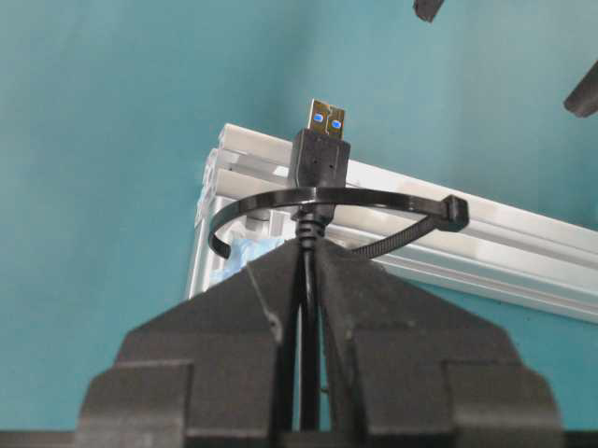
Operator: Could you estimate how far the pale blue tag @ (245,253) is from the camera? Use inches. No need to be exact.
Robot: 7 inches
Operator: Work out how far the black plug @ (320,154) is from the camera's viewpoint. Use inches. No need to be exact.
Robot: 7 inches
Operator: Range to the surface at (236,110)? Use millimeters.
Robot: 229 millimeters
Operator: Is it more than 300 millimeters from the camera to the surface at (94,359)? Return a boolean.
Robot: false
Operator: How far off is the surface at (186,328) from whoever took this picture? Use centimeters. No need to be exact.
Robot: 8 centimeters
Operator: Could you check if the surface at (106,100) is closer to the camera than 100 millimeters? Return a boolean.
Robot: false
